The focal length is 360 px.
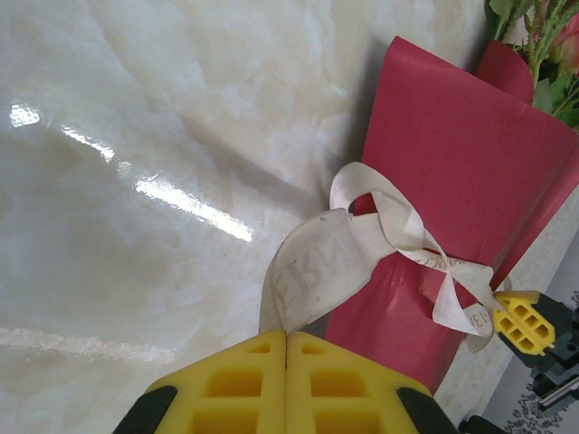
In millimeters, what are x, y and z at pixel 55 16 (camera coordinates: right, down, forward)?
(-71, -64, 110)

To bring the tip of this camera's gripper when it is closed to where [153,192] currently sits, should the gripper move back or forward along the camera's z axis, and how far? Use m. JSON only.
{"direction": "forward", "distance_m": 0.054}

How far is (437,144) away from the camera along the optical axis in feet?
0.720

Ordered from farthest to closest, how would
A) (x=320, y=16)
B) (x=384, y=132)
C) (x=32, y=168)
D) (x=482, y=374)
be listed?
(x=482, y=374)
(x=384, y=132)
(x=320, y=16)
(x=32, y=168)

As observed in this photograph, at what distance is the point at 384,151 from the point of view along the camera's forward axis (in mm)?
207

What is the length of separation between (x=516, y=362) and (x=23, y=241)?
893 mm

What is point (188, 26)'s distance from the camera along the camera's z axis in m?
0.136

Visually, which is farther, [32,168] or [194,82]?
[194,82]

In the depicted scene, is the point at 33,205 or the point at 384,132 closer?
the point at 33,205

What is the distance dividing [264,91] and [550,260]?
2.352 ft

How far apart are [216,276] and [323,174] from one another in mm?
84

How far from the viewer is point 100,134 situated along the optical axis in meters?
0.129

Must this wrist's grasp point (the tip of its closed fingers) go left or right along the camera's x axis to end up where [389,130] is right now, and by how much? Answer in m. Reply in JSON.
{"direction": "right", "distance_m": 0.060}

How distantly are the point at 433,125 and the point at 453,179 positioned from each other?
4.3 centimetres

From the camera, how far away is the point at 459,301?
27.1 centimetres

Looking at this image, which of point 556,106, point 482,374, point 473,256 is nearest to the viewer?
point 473,256

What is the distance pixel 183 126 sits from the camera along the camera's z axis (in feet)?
0.482

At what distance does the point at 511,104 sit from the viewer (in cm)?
23.1

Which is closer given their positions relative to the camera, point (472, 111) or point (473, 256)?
point (472, 111)

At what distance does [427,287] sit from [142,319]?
0.616ft

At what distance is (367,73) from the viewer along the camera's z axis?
0.669 ft

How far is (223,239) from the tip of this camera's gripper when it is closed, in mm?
93

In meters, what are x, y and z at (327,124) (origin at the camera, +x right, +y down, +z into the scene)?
(0.025, -0.053, 0.197)

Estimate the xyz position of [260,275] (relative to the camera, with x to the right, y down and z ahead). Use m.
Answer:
(-0.013, 0.031, 0.201)

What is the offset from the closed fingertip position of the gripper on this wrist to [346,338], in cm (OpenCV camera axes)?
(4.0, 4.3, 13.8)

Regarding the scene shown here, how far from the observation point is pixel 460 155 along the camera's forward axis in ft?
0.752

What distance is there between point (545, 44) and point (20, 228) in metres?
0.368
